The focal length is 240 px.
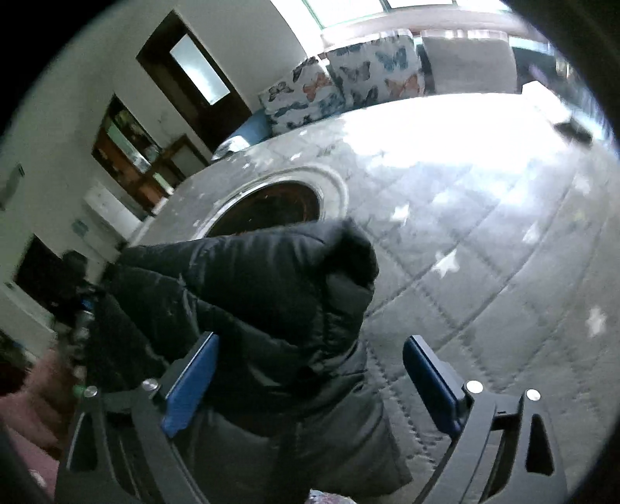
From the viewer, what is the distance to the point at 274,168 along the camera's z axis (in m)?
0.385

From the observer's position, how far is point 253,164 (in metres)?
0.447

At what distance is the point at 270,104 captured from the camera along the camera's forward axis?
1.352 metres

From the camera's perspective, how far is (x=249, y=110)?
5.516 ft

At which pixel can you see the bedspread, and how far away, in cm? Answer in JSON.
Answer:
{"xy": [484, 252], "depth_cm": 13.7}

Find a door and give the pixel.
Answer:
(194, 73)

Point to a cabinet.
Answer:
(128, 154)

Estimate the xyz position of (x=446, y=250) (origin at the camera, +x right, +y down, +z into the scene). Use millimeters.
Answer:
(98, -12, 153)

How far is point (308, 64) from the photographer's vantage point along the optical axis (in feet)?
3.621

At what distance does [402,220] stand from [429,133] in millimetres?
172

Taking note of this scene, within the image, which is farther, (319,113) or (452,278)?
(319,113)

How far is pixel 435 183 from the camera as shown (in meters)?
0.198

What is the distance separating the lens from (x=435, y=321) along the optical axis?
130 millimetres

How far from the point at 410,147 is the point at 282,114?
1448 millimetres

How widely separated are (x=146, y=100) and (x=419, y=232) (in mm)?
2867

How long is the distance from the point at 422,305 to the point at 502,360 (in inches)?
2.57

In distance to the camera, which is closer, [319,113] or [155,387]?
[155,387]

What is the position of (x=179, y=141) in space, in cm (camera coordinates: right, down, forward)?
(-136.3, -128.0, 191.4)

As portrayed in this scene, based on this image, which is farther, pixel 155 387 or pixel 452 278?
pixel 452 278

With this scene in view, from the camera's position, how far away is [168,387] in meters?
0.063
